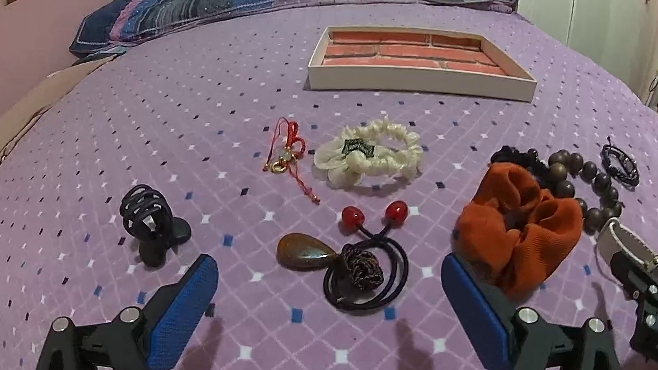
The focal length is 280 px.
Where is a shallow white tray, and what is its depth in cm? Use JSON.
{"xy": [420, 87], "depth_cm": 34.8}
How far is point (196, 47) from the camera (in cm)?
65.3
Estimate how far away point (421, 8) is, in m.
0.875
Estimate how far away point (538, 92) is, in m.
0.356
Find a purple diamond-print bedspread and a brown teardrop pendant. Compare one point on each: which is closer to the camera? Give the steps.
Purple diamond-print bedspread: pixel (99, 143), depth ~ 32.4 cm
Brown teardrop pendant: pixel (303, 251), depth ~ 17.4 cm
Depths: 17.4 < 32.4
Closer to the camera: brown teardrop pendant
